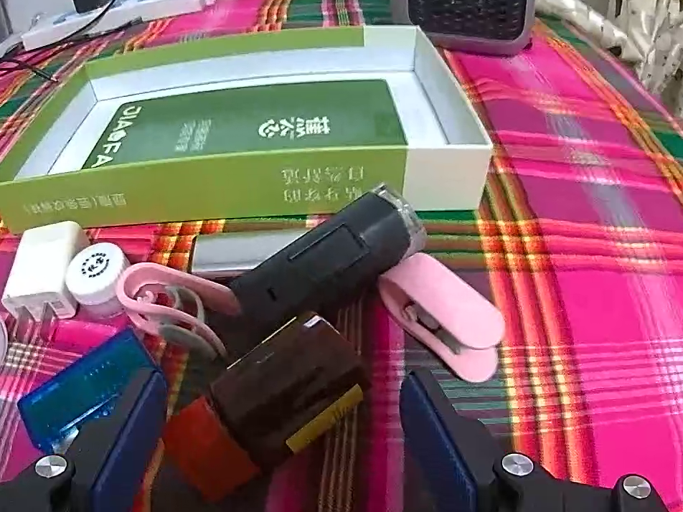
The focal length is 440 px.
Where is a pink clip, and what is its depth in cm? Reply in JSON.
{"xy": [445, 319], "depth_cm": 12.7}
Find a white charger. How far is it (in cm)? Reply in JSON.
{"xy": [43, 269], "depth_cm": 16.4}
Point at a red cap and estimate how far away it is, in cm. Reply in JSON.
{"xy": [212, 449], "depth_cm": 10.5}
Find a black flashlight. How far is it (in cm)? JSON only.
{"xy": [326, 258], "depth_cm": 14.2}
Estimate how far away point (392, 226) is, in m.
0.142
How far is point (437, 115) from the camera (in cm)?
23.3
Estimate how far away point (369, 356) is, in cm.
14.6
